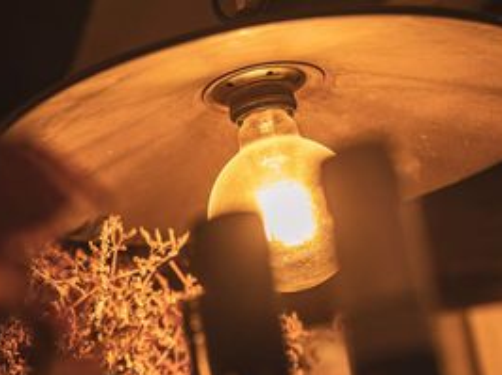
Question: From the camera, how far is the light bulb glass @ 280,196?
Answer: about 955 mm

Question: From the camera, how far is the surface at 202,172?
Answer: about 1083 mm

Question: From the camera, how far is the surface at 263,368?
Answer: about 631 mm

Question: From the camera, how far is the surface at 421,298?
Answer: about 623 mm

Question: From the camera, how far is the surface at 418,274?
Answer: about 627 mm

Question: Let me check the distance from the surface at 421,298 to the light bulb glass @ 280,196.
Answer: about 341 mm

